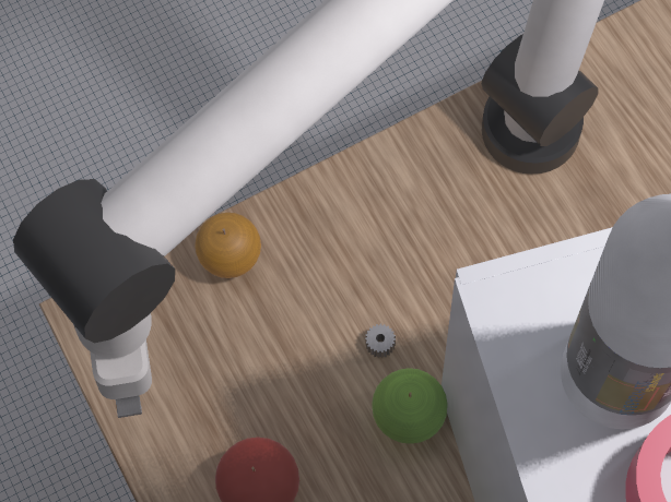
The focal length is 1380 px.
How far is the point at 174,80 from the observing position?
226.2cm

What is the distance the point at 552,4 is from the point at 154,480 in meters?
0.592

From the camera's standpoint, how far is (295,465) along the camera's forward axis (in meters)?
1.309

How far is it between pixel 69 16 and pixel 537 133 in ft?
3.852

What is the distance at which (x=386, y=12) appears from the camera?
38.30 inches

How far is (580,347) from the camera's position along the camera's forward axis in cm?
95.6

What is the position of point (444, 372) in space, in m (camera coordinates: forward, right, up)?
(1.309, 0.103, -0.115)

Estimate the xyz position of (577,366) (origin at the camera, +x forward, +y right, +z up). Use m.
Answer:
(0.983, 0.172, -0.082)

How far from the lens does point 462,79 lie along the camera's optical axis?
2243 mm

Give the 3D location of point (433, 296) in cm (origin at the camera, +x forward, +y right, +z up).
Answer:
(141.9, 10.0, -4.6)

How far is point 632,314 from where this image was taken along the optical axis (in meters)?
0.831

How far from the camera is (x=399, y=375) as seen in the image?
132.6 cm

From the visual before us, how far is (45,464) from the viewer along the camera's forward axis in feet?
6.654

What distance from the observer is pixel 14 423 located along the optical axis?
2.053 meters
